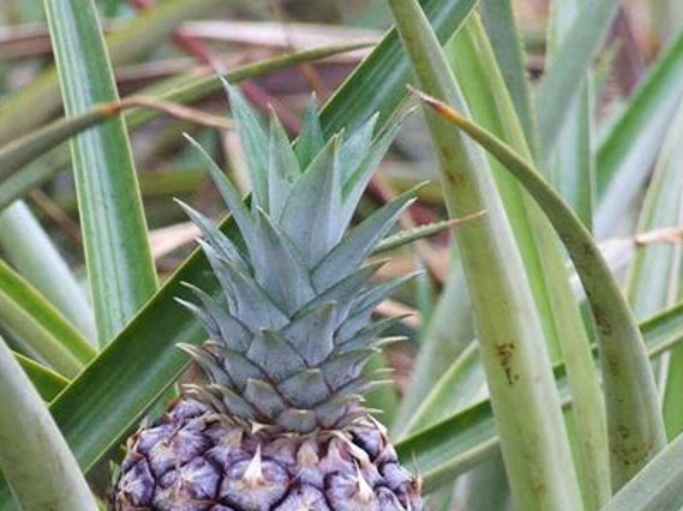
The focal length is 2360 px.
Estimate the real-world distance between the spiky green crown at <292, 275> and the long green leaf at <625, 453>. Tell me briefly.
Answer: I get 5.8 in.
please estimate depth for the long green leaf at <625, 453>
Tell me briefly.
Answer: Depth: 35.0 in.
